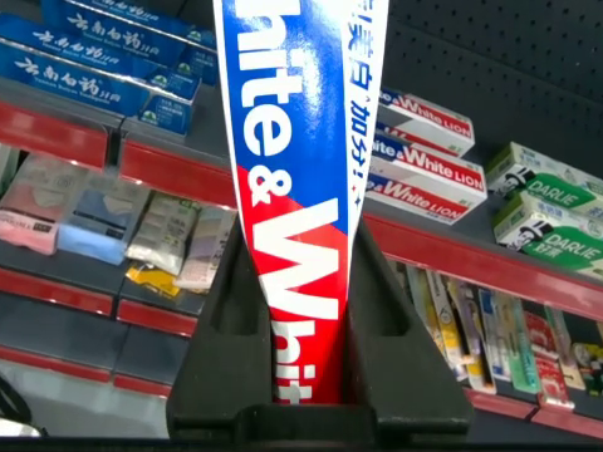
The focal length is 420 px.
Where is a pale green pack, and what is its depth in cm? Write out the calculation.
Location: (540, 230)
Opposite edges: (574, 270), (594, 220)
Size in pixels = √((594 − 574)² + (270 − 220)²) = 54 px
True size ≈ 5.8 cm
Distance = focal length × true size / size in pixels = 420 × 5.8 / 54 = 45.1 cm
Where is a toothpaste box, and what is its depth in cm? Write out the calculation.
Location: (52, 60)
Opposite edges: (78, 101), (96, 41)
Size in pixels = √((96 − 78)² + (101 − 41)²) = 63 px
True size ≈ 5.6 cm
Distance = focal length × true size / size in pixels = 420 × 5.6 / 63 = 37.3 cm
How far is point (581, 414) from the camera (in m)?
0.830
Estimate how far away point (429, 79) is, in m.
0.613
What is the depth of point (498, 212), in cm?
45.2
